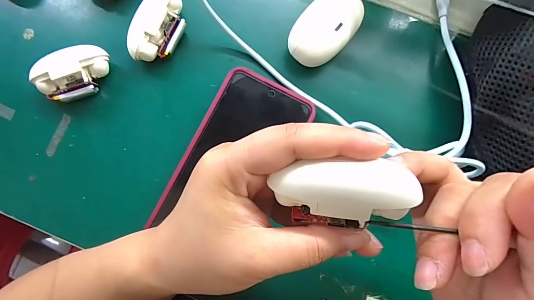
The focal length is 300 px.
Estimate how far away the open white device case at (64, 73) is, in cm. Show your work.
Opposite edges: (29, 81), (109, 57)
Real size ≈ 7.2 cm
Size in pixels = √((109 − 29)² + (81 − 57)²) = 84 px
Depth = focal length × real size / size in pixels = 300 × 7.2 / 84 = 25.7 cm
